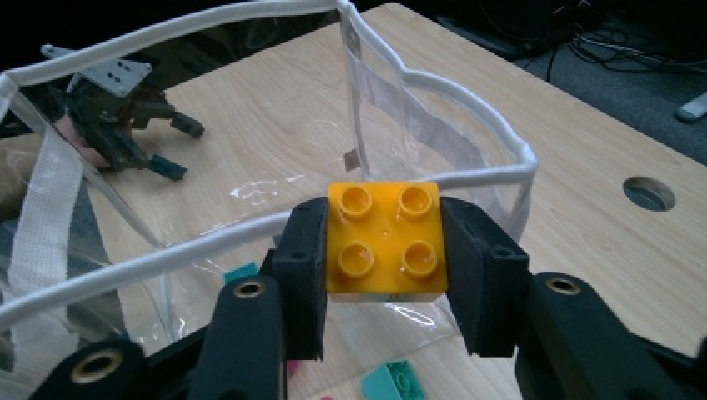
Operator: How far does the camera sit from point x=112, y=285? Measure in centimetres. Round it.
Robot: approx. 13cm
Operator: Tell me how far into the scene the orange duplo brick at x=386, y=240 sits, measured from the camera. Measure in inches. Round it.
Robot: approx. 4in
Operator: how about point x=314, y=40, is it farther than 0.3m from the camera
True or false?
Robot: true
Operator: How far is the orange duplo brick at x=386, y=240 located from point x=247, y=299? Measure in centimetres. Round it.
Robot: approx. 5cm
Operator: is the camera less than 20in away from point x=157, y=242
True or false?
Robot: true
